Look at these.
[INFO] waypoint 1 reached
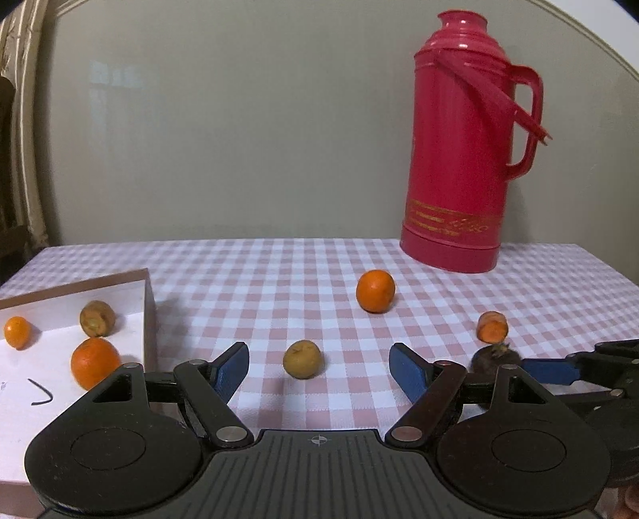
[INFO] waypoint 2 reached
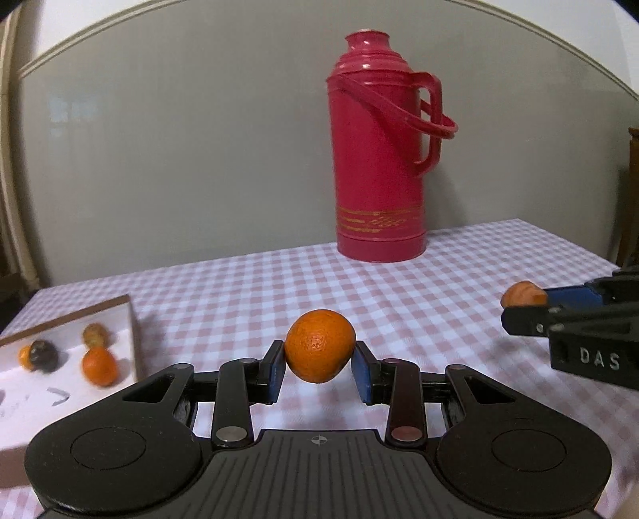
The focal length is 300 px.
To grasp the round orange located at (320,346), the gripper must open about 3.6 cm.
